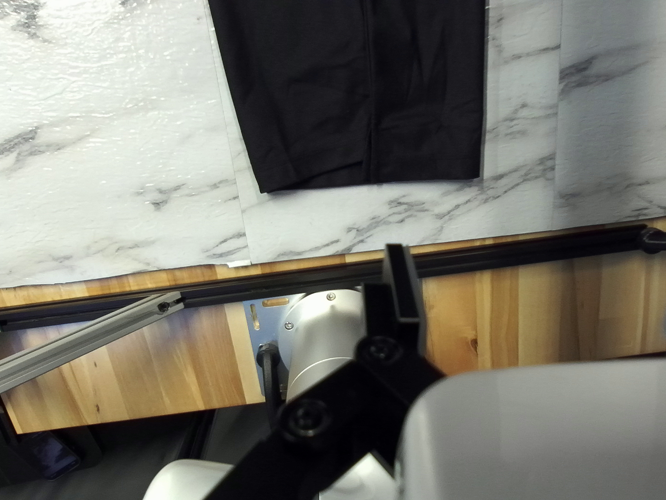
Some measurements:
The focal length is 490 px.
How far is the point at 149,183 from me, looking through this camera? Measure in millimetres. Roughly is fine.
467 millimeters
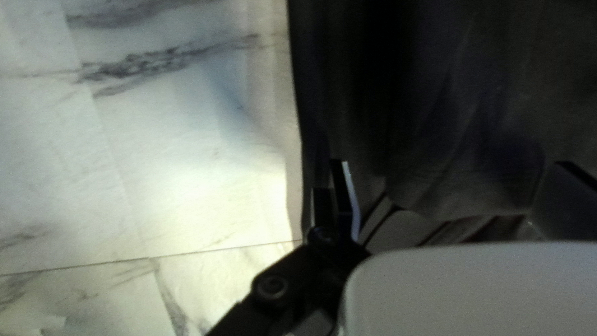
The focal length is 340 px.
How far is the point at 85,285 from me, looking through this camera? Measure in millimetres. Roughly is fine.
185 millimeters
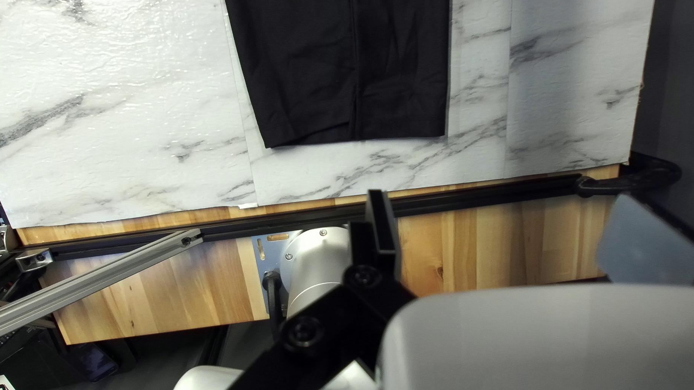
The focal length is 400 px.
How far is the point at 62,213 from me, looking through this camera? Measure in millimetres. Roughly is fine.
476 millimeters
